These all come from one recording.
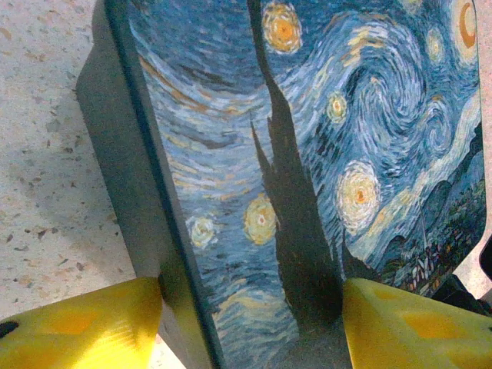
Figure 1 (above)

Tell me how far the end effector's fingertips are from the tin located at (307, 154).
The tin located at (307, 154) is 0.047 m away.
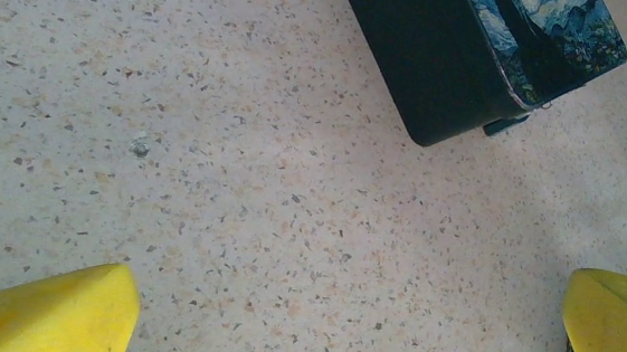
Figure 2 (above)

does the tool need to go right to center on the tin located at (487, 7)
yes
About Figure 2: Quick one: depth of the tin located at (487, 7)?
0.219 m from the camera.
